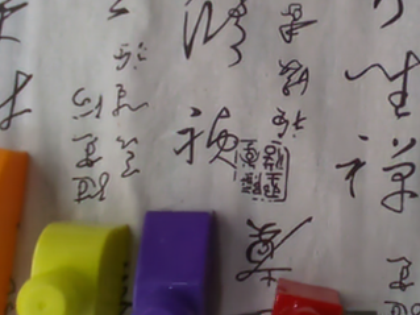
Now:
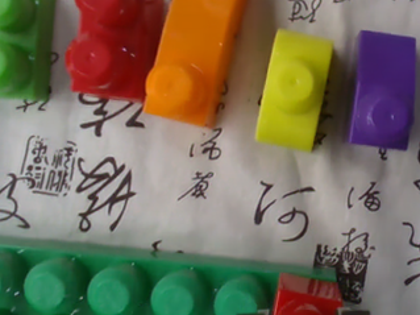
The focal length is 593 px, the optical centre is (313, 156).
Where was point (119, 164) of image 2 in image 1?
out of view
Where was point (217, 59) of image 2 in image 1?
out of view
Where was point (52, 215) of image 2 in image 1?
out of view
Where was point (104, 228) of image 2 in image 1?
out of view
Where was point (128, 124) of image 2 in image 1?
out of view
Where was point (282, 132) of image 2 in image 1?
out of view
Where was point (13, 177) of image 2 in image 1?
out of view
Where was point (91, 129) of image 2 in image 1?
out of view
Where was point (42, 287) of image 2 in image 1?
out of view
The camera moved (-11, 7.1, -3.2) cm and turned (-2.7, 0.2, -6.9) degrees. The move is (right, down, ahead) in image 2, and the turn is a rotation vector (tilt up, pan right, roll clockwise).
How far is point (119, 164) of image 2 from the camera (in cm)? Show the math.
Match in image 1: out of view, so can't triangulate
Estimated depth ≈ 33.5 cm
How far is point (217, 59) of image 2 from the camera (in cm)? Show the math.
Match in image 1: out of view, so can't triangulate
Estimated depth ≈ 30.1 cm
